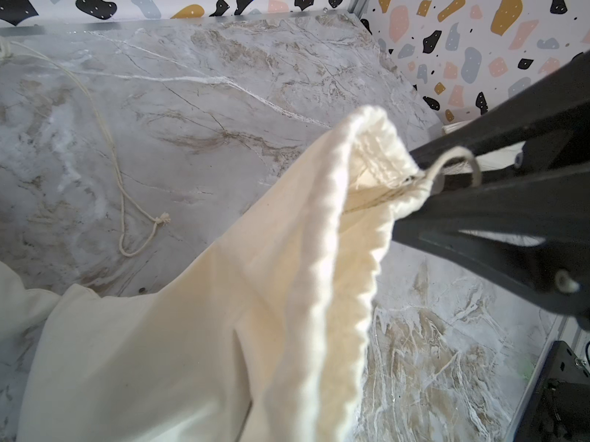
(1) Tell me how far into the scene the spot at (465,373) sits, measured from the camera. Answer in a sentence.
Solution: The distance from the camera to the spot at (465,373) is 32.8 cm.
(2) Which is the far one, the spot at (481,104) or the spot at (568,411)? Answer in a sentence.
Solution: Looking at the spot at (481,104) and the spot at (568,411), the one further back is the spot at (481,104).
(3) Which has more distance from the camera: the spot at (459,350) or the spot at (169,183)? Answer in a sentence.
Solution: Out of the spot at (169,183) and the spot at (459,350), the one further from the camera is the spot at (459,350).
